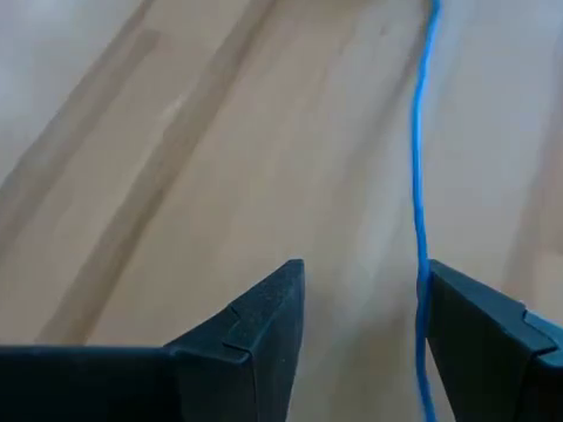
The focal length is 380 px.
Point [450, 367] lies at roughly 7.8 centimeters from the camera.
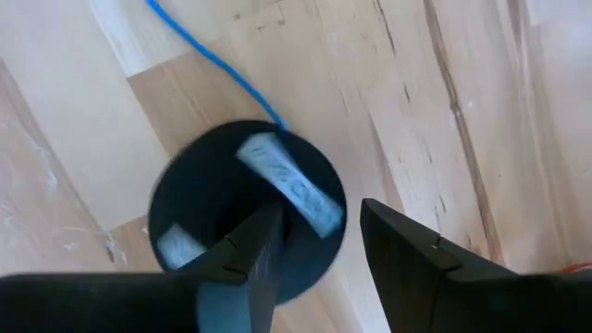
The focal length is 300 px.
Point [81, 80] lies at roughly 10.5 centimeters from the camera.
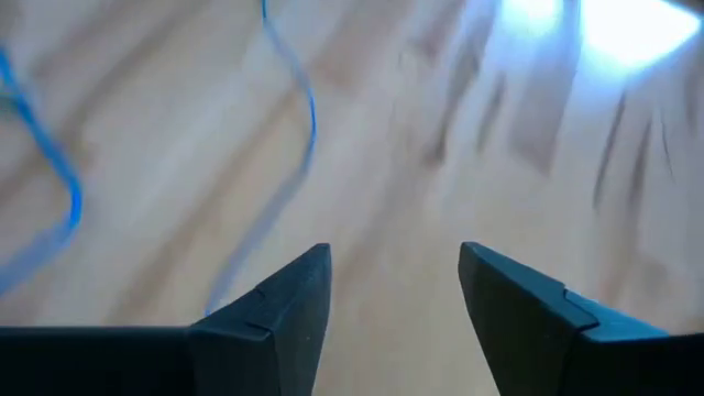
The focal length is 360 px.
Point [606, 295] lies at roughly 30.0 centimeters from the camera.
